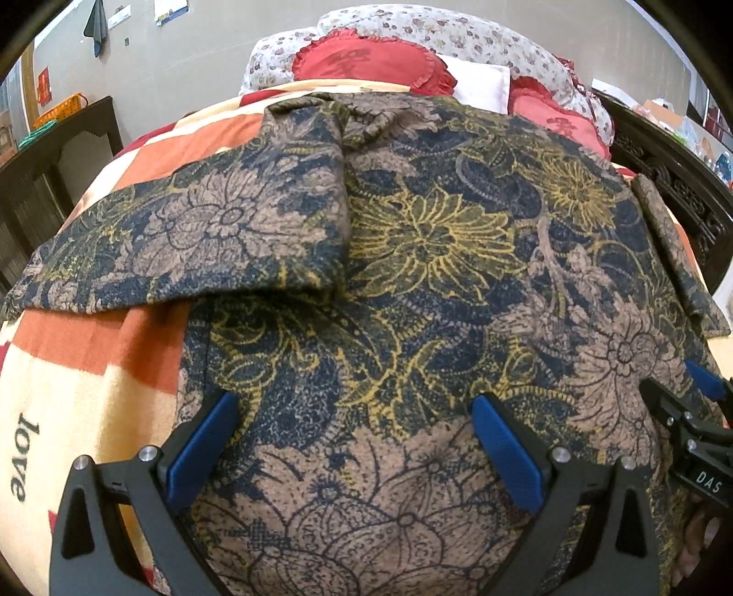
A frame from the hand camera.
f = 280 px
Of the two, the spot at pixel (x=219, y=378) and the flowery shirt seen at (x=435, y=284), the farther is the flowery shirt seen at (x=435, y=284).
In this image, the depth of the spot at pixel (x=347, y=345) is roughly 117 mm.
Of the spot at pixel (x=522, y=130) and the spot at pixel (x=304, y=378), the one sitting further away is the spot at pixel (x=522, y=130).
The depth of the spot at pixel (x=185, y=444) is 68 mm.
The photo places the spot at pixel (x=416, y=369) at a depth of 110 mm.
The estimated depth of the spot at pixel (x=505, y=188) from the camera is 170 mm.
